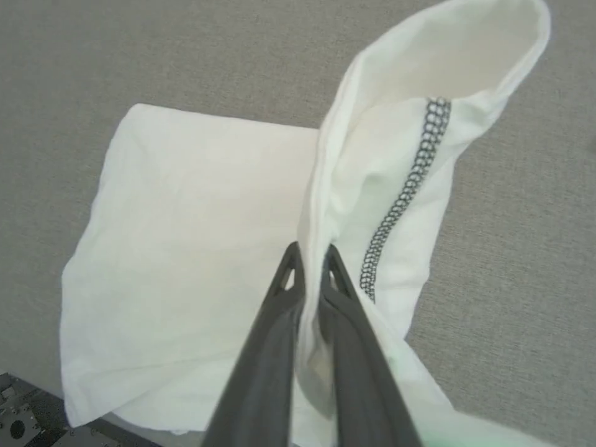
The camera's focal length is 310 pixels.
Quick check: how far is the surface at x=25, y=215 from the surface at x=6, y=213? No need to be exact.

That's roughly 2cm.

I need the actual distance from the surface at x=189, y=405 to the surface at x=560, y=182, not the on-screen one. No need to be exact.

The distance is about 29cm.

Depth of the surface at x=189, y=415 from the viewer? No need to be exact.

Close to 20cm.

